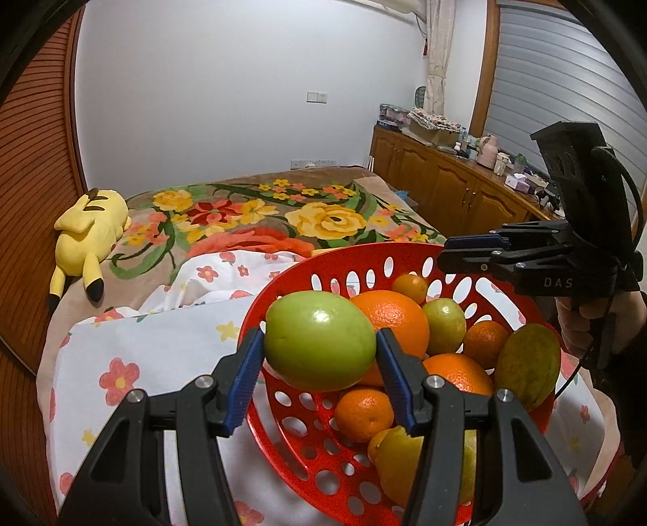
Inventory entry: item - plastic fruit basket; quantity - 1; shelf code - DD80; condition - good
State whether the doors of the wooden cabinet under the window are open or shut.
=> Shut
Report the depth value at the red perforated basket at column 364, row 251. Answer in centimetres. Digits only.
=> 22.8
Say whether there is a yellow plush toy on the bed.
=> Yes, a yellow plush toy is sitting on the left side of the bed.
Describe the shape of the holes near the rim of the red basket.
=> Elongated ovals
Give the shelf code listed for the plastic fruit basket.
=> DD80
